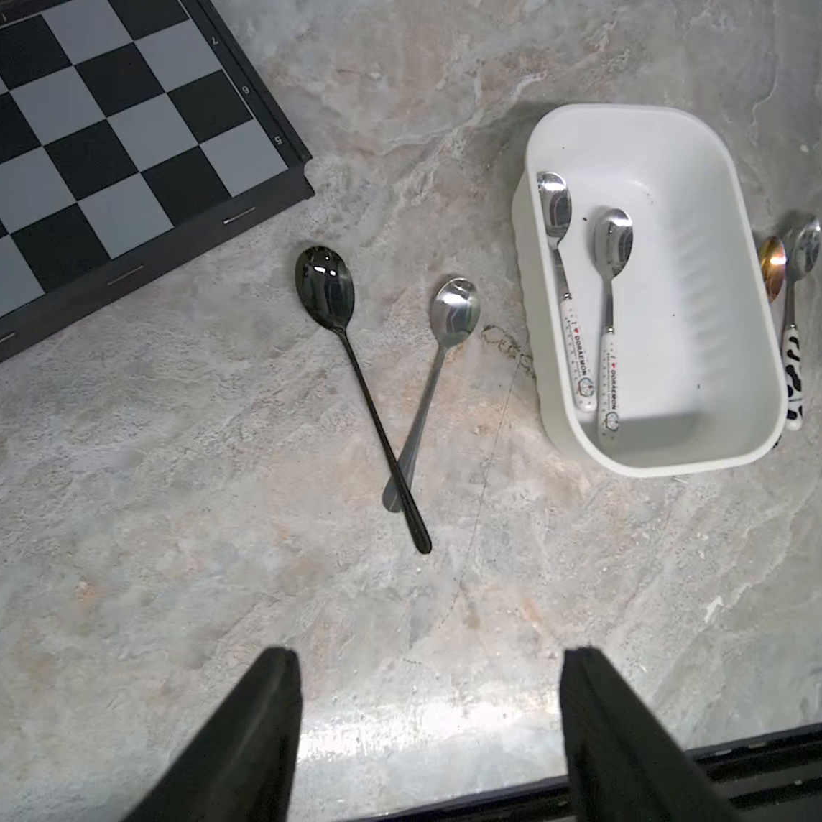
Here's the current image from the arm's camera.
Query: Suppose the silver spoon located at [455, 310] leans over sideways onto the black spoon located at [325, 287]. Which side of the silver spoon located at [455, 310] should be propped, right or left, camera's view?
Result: left
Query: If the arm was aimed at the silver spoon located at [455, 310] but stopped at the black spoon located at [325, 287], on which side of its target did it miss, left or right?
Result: left
